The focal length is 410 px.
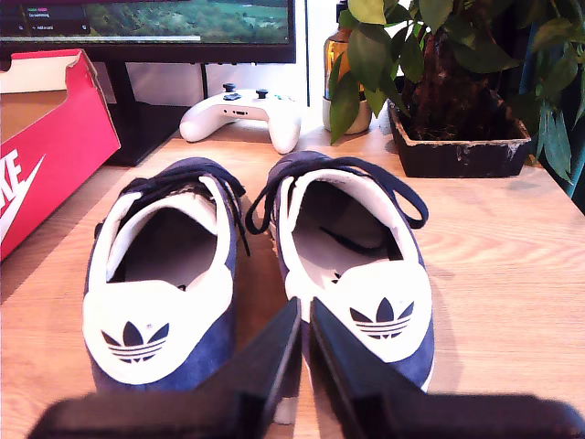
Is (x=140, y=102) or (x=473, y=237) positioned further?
(x=140, y=102)

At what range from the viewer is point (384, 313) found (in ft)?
0.57

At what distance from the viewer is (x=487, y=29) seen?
0.38m

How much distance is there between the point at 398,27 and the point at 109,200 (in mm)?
334

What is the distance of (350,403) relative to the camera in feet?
0.24

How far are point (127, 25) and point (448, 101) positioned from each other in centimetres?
35.2

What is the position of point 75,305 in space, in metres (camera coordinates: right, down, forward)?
(-0.164, 0.064, 0.308)

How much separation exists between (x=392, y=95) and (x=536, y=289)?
0.24 meters

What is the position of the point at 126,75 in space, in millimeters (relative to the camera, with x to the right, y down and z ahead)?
(-238, -201, 581)

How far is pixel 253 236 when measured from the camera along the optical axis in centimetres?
36.8

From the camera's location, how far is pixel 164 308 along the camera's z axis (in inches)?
7.80

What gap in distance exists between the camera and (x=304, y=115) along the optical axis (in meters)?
0.60

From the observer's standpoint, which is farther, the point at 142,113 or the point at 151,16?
the point at 142,113

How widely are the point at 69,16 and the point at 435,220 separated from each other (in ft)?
1.41

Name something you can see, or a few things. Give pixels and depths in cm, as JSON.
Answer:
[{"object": "game controller", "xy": [243, 114], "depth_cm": 51.9}, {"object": "table", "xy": [494, 265], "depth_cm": 32.2}]

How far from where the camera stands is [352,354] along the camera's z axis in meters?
0.09

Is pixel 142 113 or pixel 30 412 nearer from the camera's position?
pixel 30 412

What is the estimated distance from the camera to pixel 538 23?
1.246 ft
